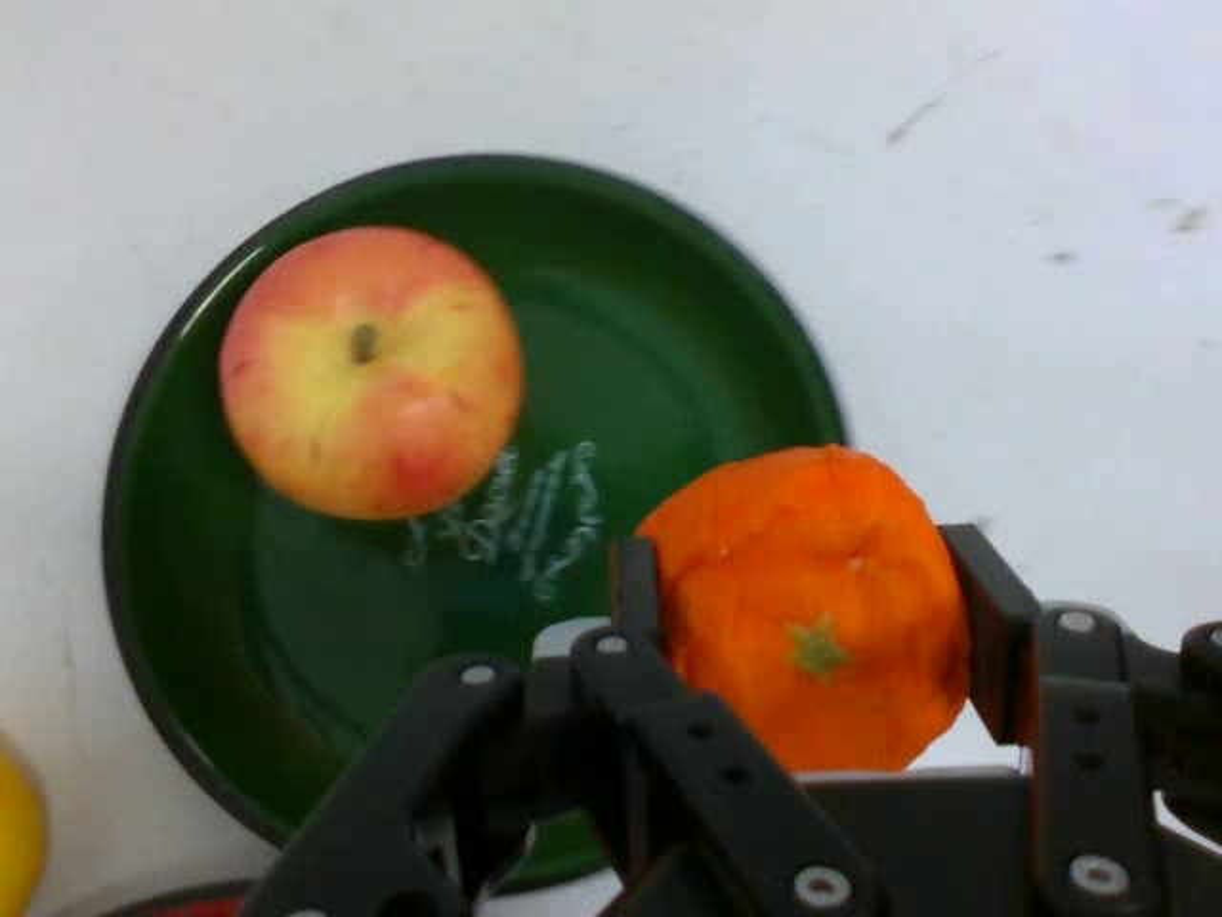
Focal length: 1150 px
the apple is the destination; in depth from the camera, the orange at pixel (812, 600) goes farther
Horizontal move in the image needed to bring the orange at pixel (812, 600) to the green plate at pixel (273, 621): left.
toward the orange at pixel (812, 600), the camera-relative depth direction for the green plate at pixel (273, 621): closer
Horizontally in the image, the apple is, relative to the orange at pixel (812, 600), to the left.
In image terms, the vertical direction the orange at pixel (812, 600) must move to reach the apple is up.
